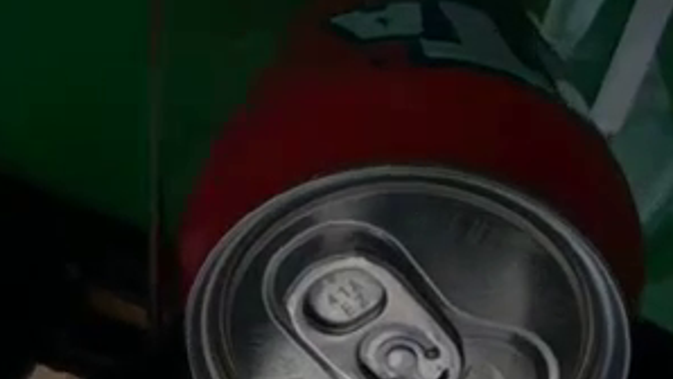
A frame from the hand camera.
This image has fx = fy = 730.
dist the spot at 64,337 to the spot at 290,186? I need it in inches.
8.5 in
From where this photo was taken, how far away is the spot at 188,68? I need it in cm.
22.7 cm
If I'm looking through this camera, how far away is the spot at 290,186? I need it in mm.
82 mm
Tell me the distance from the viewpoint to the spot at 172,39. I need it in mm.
223 mm
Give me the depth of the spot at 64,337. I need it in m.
0.267 m
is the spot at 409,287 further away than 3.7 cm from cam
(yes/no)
Yes
